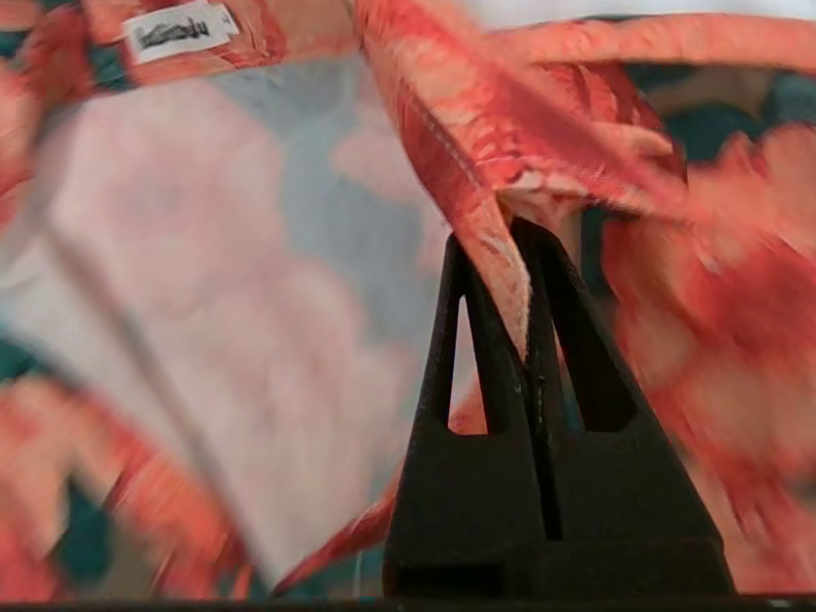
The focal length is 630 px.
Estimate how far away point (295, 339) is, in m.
0.218
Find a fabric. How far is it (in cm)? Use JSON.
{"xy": [134, 273], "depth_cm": 23.0}
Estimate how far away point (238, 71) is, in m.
0.240
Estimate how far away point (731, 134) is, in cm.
19.4
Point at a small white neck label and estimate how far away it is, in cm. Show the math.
Pixel: (190, 27)
Edge pixels: (174, 6), (186, 52)
Size in pixels = √((186 − 174)² + (52 − 6)²) = 48 px
Physical size ≈ 1.7 cm
Distance = focal length × physical size / size in pixels = 630 × 1.7 / 48 = 22.3 cm
